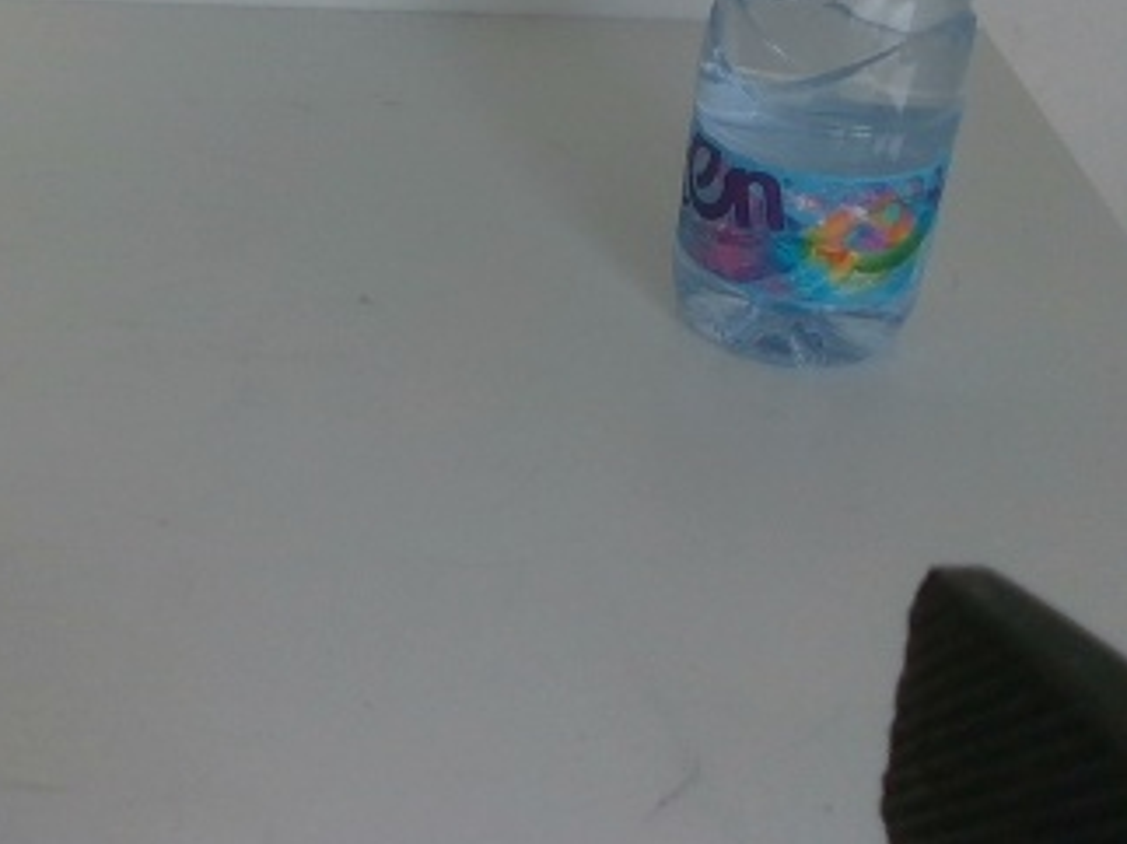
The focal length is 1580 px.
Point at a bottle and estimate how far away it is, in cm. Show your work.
Location: (841, 36)
Opposite edges: (713, 8), (968, 52)
Span in pixels = sqrt((968 - 713)^2 + (52 - 8)^2) = 259 px
Actual span ≈ 6.2 cm
Depth = focal length * actual span / span in pixels = 1580 * 6.2 / 259 = 37.8 cm
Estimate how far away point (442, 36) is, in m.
0.626
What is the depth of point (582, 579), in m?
0.364
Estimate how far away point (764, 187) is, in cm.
40.5
